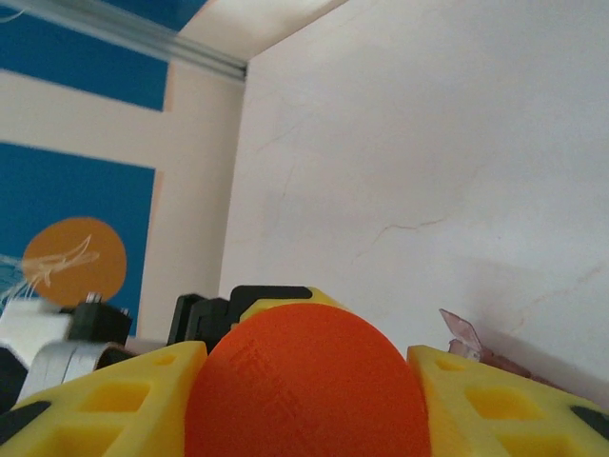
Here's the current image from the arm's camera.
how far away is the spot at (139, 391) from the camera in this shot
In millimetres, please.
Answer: 69 mm
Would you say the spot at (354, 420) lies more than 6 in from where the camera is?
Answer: no
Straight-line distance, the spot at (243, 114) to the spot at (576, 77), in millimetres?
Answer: 561 mm
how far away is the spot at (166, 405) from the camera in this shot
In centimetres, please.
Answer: 6.6 cm
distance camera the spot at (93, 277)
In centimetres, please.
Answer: 66.4 cm
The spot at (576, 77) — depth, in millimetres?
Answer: 267 mm
